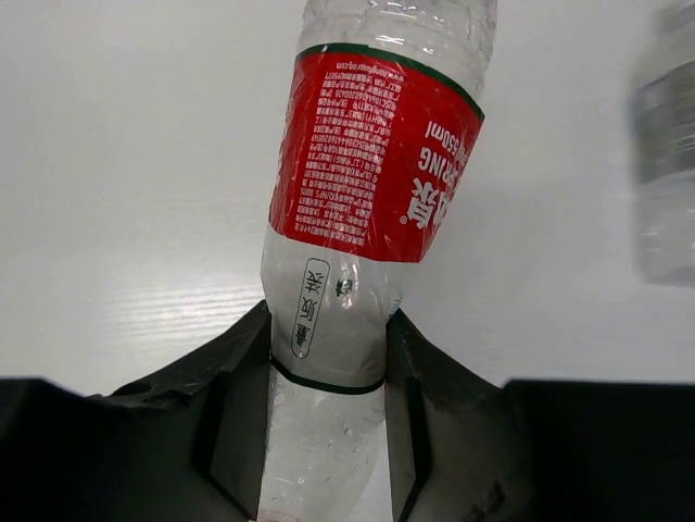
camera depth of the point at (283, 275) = 11.9cm
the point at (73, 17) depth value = 28.3cm
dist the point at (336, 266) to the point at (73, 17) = 29.8cm
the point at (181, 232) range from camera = 28.3cm
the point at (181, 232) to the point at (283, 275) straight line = 19.0cm
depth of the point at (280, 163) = 12.3cm
